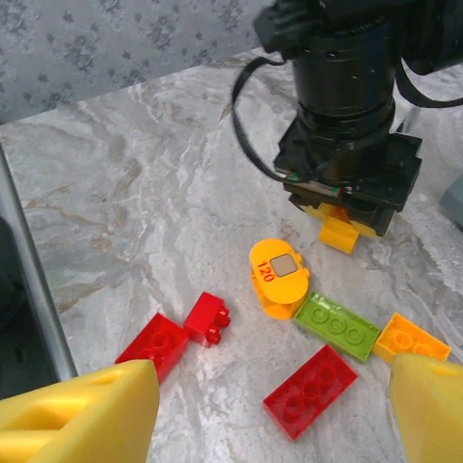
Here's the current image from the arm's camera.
After turning this image a quarter turn counterclockwise, is the green brick seen at (x=337, y=325) above or below the orange brick seen at (x=411, y=340)?
below
If someone blew on the flat red brick seen at (x=310, y=391) from the side facing away from the middle of the photo, which way would it drift in the image, left or right?
left
Moving the green brick seen at (x=337, y=325) which way, right or left, would make it less off-centre in the picture?
left
If this image had been mistakenly mirrored left-to-right, on which side of the orange brick seen at (x=411, y=340) would the flat red brick seen at (x=310, y=391) appear, right or left?
right
